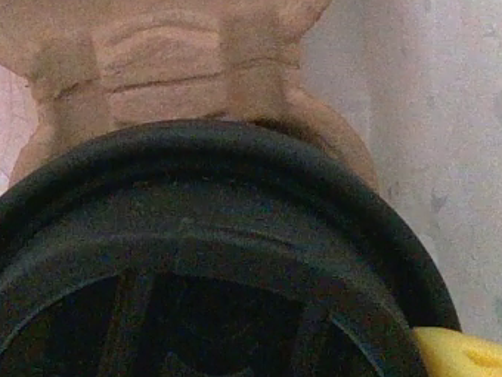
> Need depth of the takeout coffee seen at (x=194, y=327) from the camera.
0.084 metres
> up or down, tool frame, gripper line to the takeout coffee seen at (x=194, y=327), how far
up by 0.012 metres
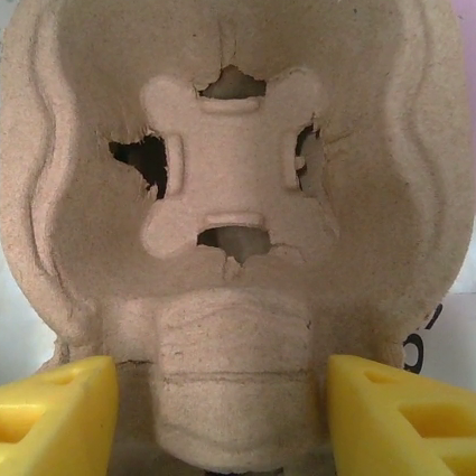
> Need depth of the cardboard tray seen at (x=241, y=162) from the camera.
0.134 metres
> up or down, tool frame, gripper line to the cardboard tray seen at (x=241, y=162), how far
up by 0.028 metres
